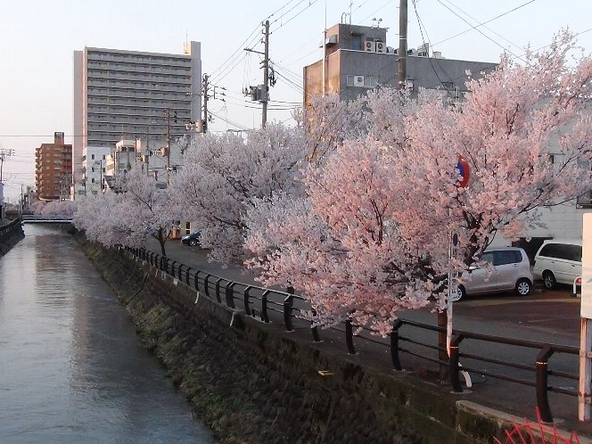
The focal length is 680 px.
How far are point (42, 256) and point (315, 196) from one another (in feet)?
170

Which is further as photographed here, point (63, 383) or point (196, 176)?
point (196, 176)

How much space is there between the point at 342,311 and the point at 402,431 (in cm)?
163

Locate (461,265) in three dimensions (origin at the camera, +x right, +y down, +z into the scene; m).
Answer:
(1.88, 0.49, 7.73)

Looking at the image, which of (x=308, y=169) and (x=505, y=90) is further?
(x=308, y=169)

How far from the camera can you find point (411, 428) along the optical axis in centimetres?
786

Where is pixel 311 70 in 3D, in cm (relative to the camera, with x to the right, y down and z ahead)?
(97, -938, 4248)

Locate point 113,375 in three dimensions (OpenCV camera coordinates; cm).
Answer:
(-450, 380, 1705)

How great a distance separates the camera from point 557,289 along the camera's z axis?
20759mm

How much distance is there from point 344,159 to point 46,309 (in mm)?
21604

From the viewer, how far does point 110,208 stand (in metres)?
43.6

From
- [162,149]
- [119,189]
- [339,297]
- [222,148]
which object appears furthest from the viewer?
[162,149]

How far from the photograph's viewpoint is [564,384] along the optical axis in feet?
29.3

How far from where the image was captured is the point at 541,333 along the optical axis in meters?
13.5

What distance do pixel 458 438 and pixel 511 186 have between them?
8.86ft

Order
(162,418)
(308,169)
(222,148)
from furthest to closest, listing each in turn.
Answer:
1. (222,148)
2. (162,418)
3. (308,169)

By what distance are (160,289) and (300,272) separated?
1764 cm

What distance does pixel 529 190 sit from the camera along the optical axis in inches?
307

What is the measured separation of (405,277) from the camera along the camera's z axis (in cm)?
834

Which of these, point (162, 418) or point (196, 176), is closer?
point (162, 418)

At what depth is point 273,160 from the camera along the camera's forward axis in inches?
711

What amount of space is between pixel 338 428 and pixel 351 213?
3188 millimetres

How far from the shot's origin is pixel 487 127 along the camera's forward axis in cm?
835
